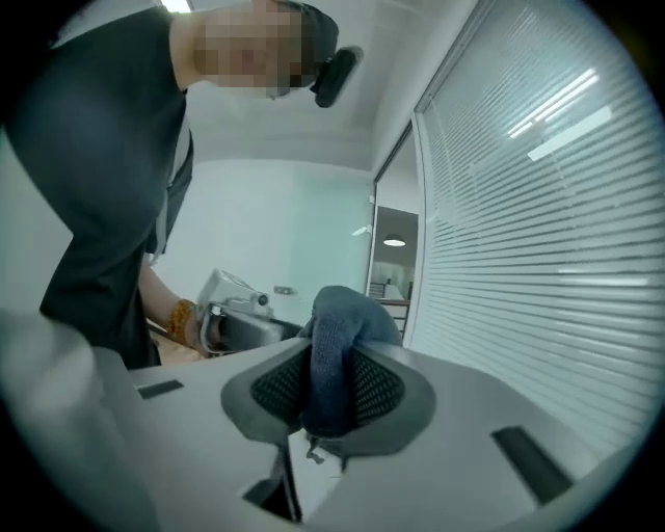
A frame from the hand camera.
Give me the depth of the spot at (x=271, y=193). Answer in feet. Use a full sentence.
The estimated depth of the spot at (x=271, y=193) from the camera is 4.7 ft.

I want the one farther from the camera, the spot at (x=343, y=145) or the spot at (x=372, y=365). Use a full sentence.
Checking the spot at (x=343, y=145) against the spot at (x=372, y=365), the farther from the camera turns out to be the spot at (x=343, y=145).

quick q: the cloth seen at (x=335, y=338) farther from cam than the spot at (x=296, y=179)? Write 1 for yes and 0 for no.
0

The spot at (x=358, y=160) is less than 2 ft from camera, true? Write 1 for yes and 0 for no.
0

The spot at (x=340, y=358) is how far from the camera in feet? Use a full sentence.
The camera is separated from the spot at (x=340, y=358) by 0.3 ft.

